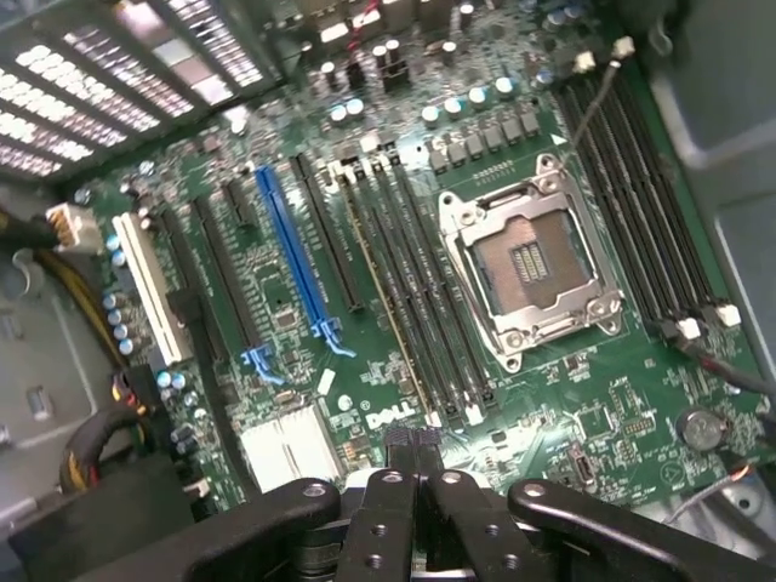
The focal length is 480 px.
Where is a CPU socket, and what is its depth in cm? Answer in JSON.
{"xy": [529, 261], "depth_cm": 25.6}
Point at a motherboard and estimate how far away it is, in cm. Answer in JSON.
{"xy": [434, 235], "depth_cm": 26.1}
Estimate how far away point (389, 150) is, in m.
0.253
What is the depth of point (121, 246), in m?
0.269
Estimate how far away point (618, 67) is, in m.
0.252
